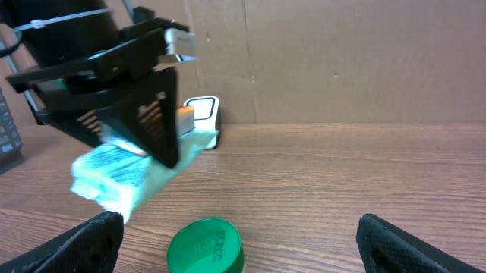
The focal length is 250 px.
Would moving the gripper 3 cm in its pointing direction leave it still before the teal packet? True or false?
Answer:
true
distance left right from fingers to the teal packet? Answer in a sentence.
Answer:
Compared with the fingertips, the teal packet sits off to the side by 8.2 cm left.
